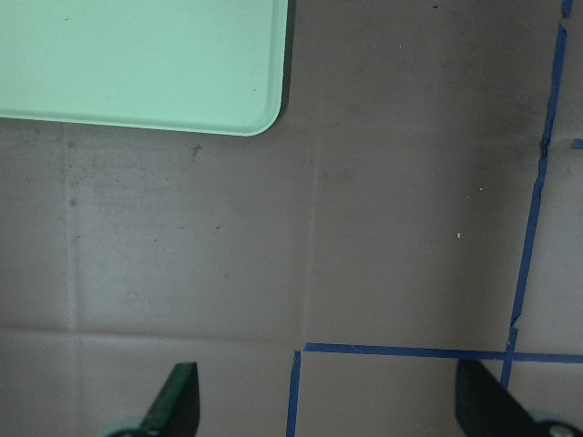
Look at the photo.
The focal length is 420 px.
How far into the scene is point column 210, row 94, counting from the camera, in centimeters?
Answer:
Roughly 41.1 centimeters.
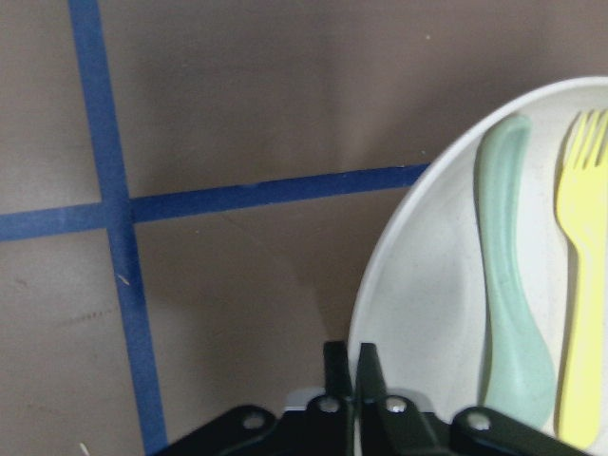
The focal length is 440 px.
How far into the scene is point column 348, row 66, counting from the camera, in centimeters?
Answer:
Roughly 20.1 centimeters.
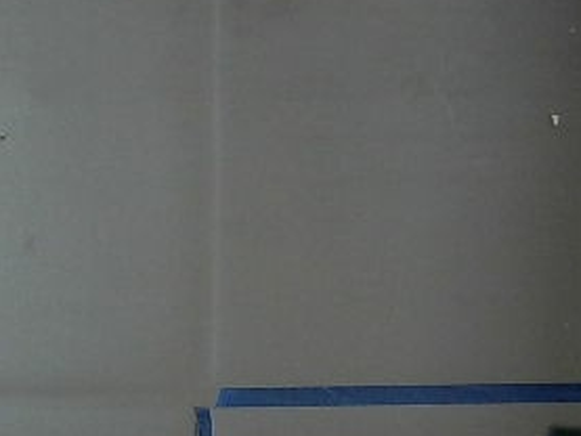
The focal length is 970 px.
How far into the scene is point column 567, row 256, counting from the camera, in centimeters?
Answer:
Roughly 48.2 centimeters.
